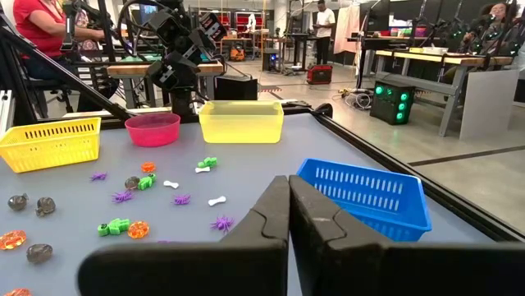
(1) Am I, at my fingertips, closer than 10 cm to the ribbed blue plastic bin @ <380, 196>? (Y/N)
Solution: N
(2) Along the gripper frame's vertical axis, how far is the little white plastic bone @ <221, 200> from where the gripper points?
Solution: down 15.0 cm
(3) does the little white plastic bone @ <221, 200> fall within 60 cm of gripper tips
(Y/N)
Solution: Y
